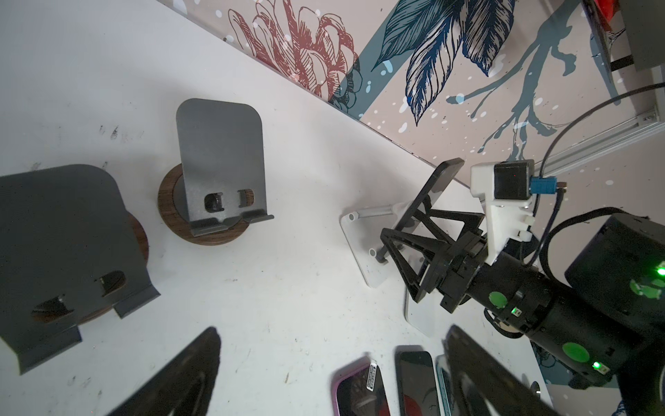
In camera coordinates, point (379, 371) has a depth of 11.3 in.
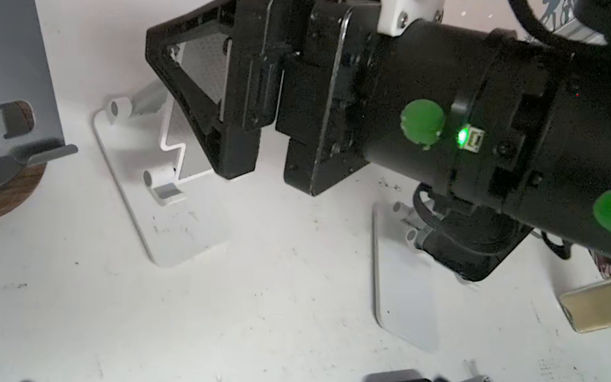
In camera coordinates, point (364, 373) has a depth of 13.7 in.
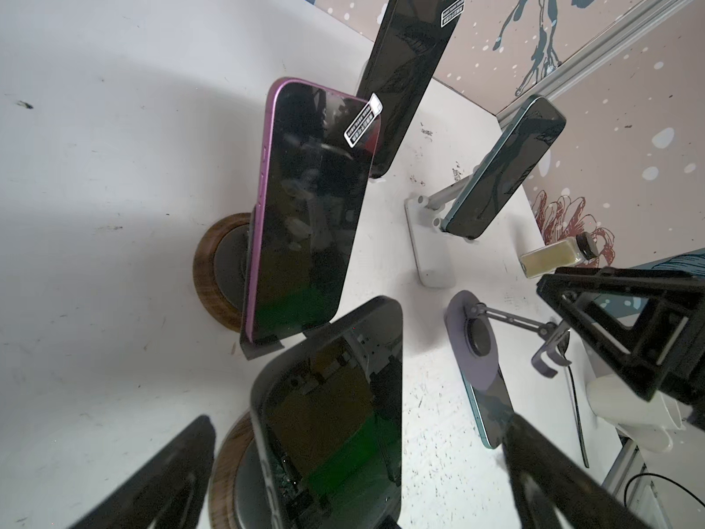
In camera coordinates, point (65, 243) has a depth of 7.0 in.
